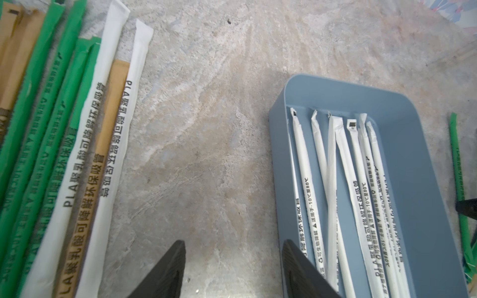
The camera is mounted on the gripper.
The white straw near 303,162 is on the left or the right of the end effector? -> right
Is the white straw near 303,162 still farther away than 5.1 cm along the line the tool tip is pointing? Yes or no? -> yes
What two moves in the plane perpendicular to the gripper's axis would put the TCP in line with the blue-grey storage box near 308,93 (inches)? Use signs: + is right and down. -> 3.0, -2.3
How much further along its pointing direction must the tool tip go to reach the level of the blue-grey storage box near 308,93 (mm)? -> 120
